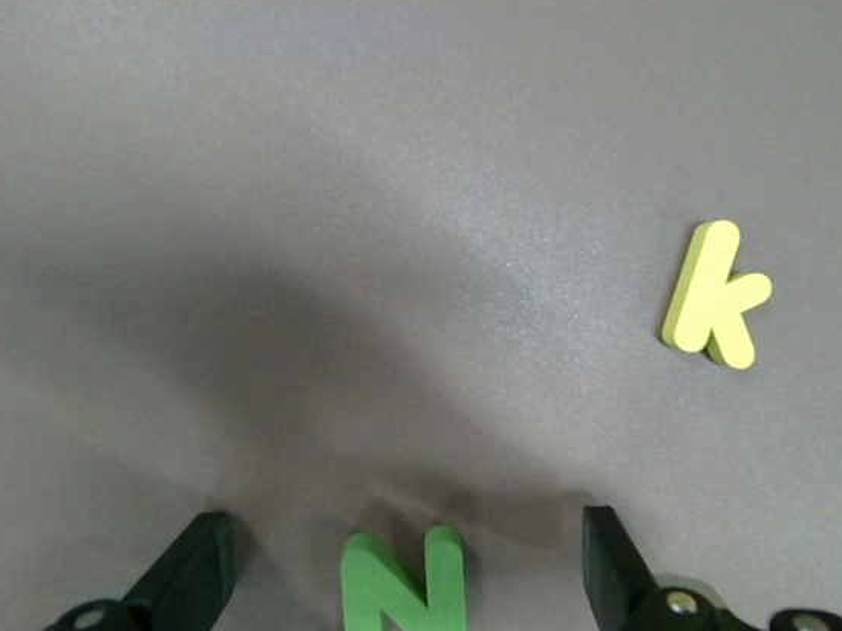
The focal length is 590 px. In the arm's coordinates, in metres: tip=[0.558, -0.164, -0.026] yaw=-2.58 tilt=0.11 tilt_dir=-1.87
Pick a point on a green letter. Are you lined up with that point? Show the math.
Green letter: at (381, 590)
Going straight down, the gripper lands at: (409, 518)
Offset right in the image ≈ -0.007 m
Offset up in the image ≈ -0.007 m
Image right, in the arm's axes = (cos(yaw), sin(yaw)) = (cos(-2.58), sin(-2.58)) = (-0.846, -0.533)
Image up, in the arm's axes = (-sin(yaw), cos(yaw)) = (0.533, -0.846)
Move = offset right × image right + offset up × image up = -0.007 × (-0.846, -0.533) + (-0.007) × (0.533, -0.846) = (0.002, 0.010) m
New position = tip + move = (0.558, -0.164) + (0.002, 0.010) = (0.560, -0.154) m
Length of the move = √(0.002² + 0.010²) = 0.010 m
Lined up (within 0.02 m)? 0.010 < 0.02, so yes
